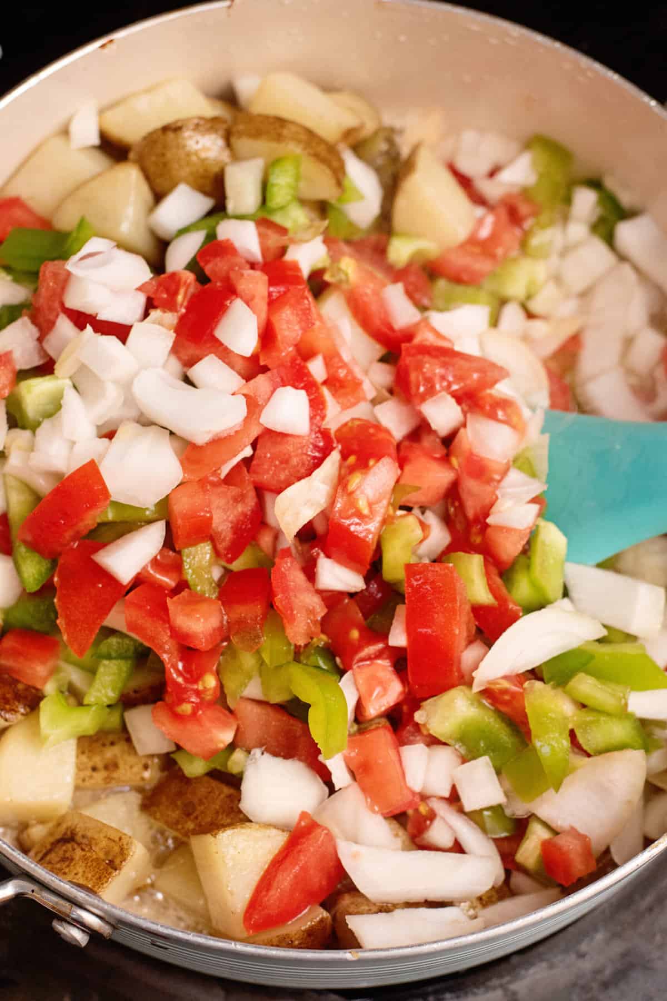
Edge to edge, the chopped tomato piece seen at column 435, row 627 spans 2 centimeters.
In this image, the depth of the potato with brown skin seen at column 286, row 144 is roughly 44 centimeters.
The longest visible dimension of the chopped green bell pepper seen at column 471, row 726 is 3 centimeters.
